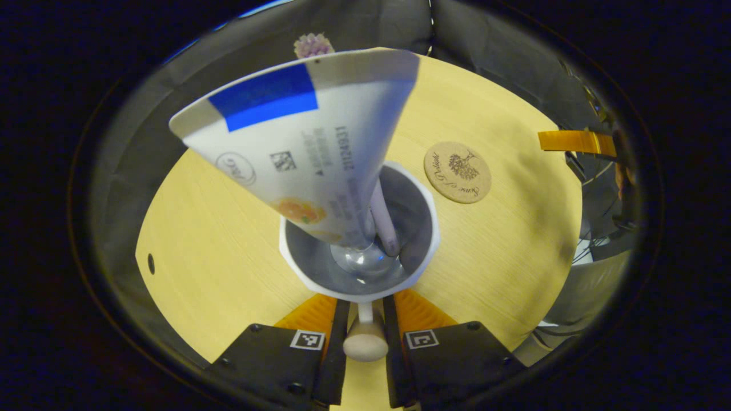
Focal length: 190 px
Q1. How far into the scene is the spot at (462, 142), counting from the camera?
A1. 247 mm.

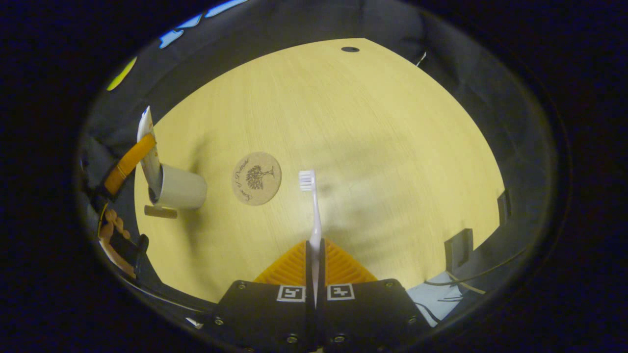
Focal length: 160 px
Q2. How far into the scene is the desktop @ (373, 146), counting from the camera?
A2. 237 mm.

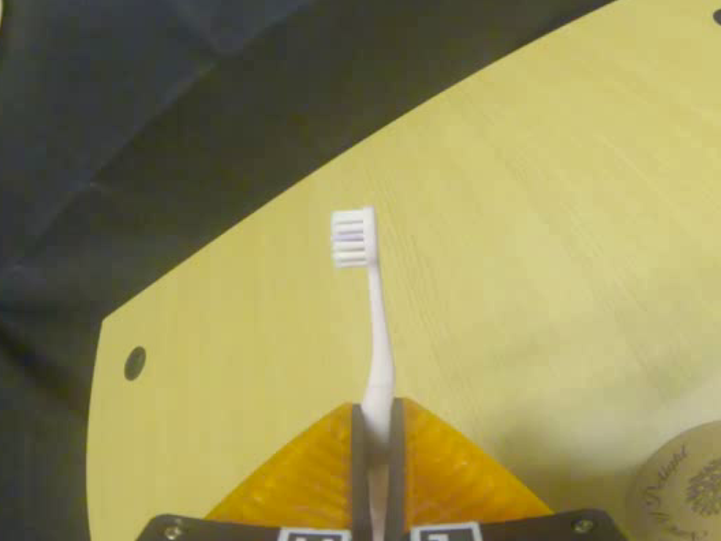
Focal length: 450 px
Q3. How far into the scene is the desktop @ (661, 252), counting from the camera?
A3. 252 mm.

